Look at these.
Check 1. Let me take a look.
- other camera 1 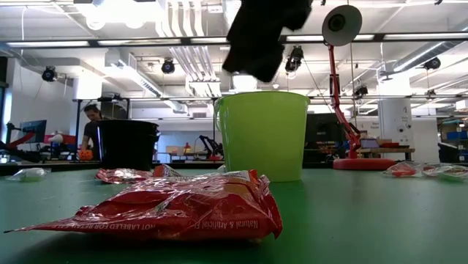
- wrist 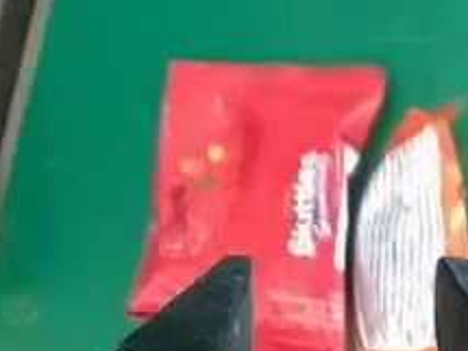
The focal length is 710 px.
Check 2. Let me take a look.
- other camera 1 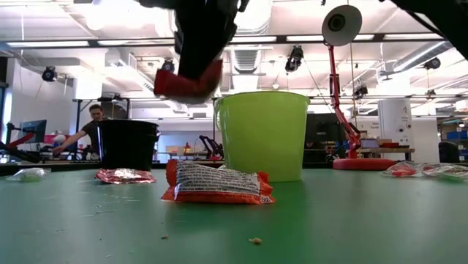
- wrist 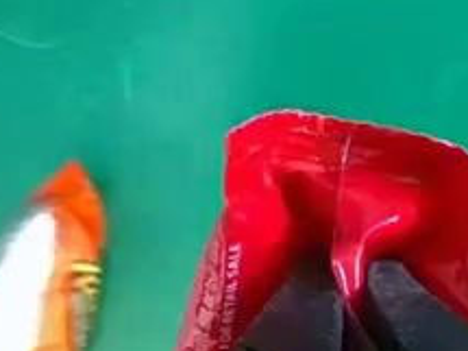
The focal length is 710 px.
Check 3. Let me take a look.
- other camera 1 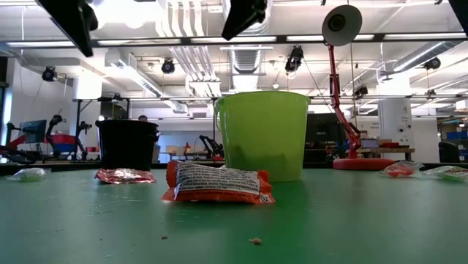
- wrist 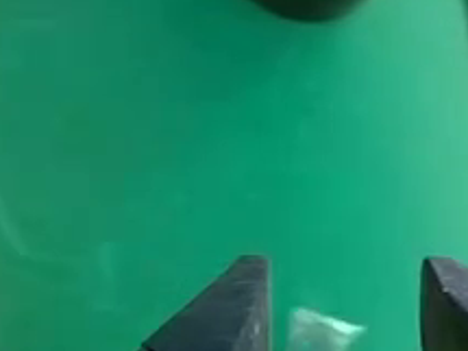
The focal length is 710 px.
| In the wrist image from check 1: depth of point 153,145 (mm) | 258 |
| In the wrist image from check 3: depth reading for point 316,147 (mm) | 420 |
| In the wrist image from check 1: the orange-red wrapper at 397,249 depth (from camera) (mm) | 196 |
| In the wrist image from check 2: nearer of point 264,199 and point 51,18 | point 264,199 |
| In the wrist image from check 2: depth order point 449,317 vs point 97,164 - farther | point 97,164 |
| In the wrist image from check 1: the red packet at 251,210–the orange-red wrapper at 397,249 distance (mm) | 48 |
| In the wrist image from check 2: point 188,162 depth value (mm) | 206 |
